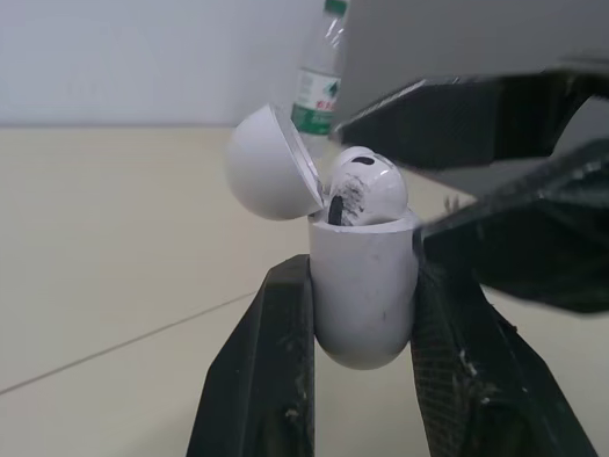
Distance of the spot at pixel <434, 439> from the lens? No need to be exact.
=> 3 inches
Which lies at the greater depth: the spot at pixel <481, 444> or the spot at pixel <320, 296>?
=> The spot at pixel <320, 296>
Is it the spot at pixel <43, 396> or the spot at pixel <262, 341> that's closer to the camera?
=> The spot at pixel <262, 341>
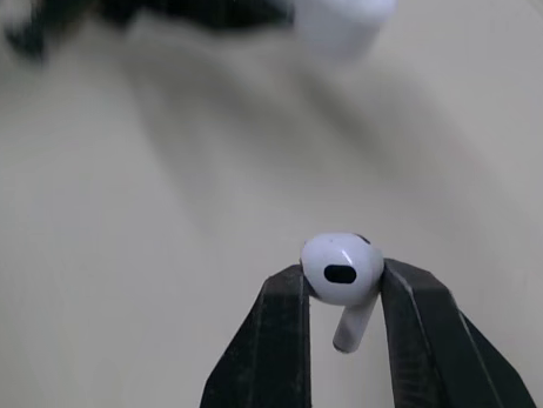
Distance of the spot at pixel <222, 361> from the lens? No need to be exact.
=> 3 inches
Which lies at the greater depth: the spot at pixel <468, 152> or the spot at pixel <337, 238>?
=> The spot at pixel <468, 152>
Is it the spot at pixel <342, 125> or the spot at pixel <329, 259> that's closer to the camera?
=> The spot at pixel <329, 259>
